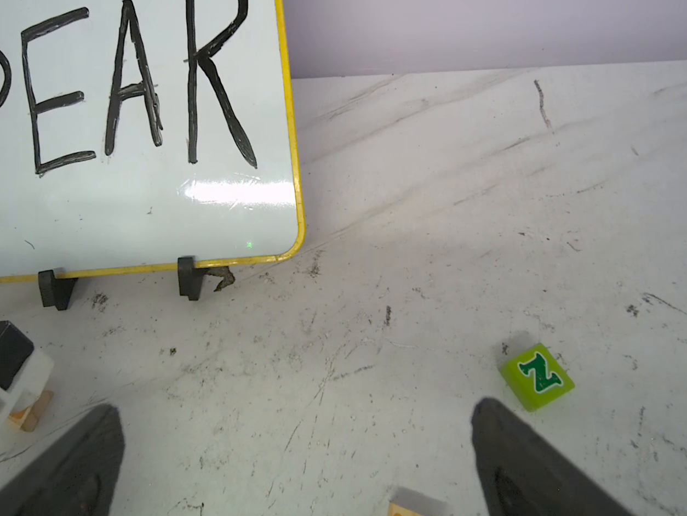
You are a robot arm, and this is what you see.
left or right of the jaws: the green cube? right
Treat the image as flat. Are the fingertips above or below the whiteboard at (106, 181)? below
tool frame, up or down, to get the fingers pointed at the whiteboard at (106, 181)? down
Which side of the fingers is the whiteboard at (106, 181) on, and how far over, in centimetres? 17.1 cm left
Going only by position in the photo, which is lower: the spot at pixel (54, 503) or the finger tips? the spot at pixel (54, 503)
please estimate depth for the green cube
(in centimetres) about 23.9 cm
